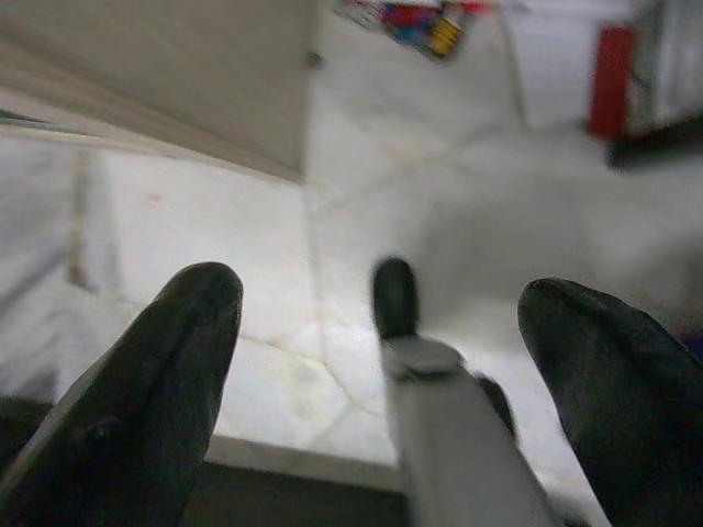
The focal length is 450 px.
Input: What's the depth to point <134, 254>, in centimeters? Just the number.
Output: 69.6
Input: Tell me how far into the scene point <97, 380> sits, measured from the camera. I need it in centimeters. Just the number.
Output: 6.1
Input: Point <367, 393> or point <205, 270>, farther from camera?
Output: point <367, 393>
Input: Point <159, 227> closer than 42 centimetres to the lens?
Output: no
